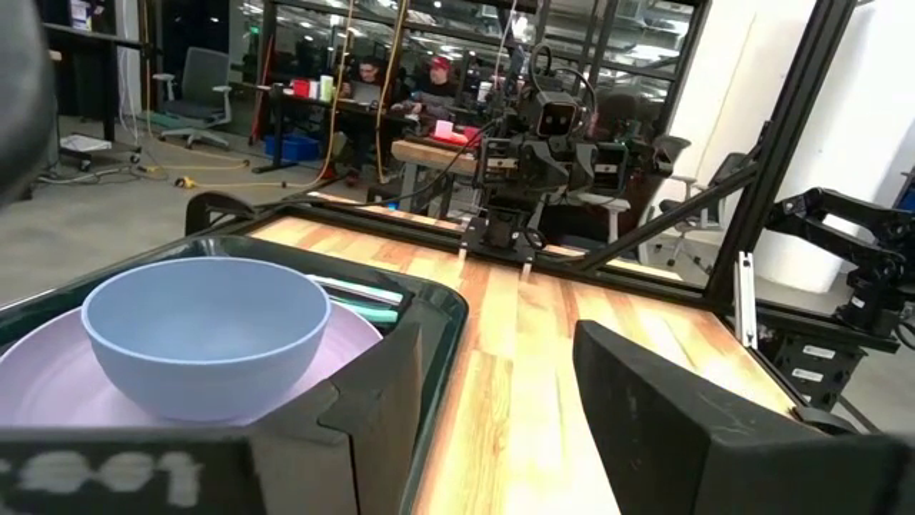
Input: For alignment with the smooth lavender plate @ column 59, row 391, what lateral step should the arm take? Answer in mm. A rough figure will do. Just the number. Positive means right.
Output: -276
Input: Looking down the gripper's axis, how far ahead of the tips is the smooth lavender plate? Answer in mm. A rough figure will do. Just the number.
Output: 158
